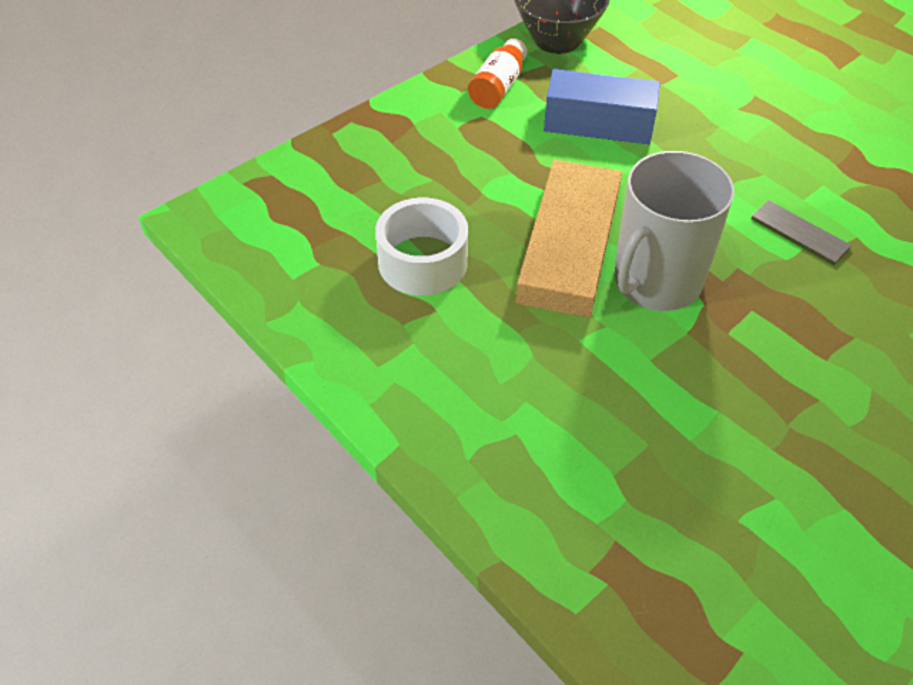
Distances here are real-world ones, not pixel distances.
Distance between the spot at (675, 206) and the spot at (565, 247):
119 mm
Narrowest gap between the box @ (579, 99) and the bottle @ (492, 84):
48 mm
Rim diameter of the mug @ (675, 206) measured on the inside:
94 mm
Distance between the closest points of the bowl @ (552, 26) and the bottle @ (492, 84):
24 mm
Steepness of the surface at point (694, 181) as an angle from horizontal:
89°
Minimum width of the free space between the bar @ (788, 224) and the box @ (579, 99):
153 mm
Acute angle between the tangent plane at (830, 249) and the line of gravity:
89°
